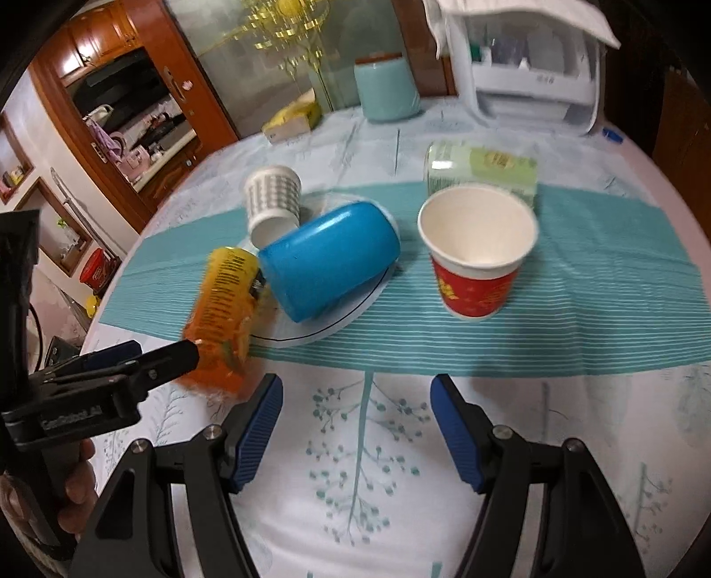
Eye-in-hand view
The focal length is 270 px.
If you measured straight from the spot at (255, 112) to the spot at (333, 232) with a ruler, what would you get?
around 67.3 cm
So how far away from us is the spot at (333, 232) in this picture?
around 19.5 cm
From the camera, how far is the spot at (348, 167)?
around 35.0 cm
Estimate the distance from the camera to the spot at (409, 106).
around 38.3 cm
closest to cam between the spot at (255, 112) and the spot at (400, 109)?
the spot at (400, 109)
